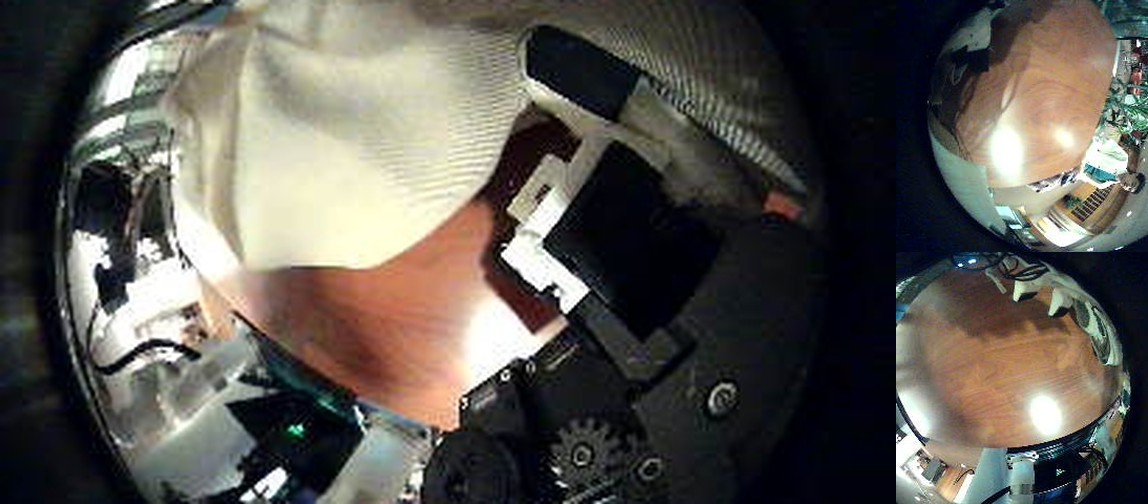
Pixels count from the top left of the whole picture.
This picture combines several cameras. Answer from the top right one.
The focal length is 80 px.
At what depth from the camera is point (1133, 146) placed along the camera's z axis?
1460mm

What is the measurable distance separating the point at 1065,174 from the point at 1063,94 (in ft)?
1.743

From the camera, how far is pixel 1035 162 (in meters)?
0.185

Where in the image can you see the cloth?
(973, 37)

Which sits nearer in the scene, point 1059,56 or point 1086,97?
point 1059,56

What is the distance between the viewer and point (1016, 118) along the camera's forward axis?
0.134 m

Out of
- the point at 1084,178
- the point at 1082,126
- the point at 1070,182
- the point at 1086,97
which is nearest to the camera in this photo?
the point at 1086,97

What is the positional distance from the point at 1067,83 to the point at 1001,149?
17.2cm

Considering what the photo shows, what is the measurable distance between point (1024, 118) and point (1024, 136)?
35 millimetres

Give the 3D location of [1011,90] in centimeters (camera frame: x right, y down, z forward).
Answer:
(-1.7, -4.8, 11.5)

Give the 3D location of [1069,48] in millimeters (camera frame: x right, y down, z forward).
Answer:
(66, -143, 85)

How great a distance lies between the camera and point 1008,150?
0.156 meters

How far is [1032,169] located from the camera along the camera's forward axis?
0.640ft

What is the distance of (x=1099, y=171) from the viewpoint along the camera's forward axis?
42.3cm

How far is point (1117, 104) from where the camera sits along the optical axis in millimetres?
227

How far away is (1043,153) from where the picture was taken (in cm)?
18.0

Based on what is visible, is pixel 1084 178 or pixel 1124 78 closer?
pixel 1084 178

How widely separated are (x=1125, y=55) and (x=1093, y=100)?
337.9 centimetres
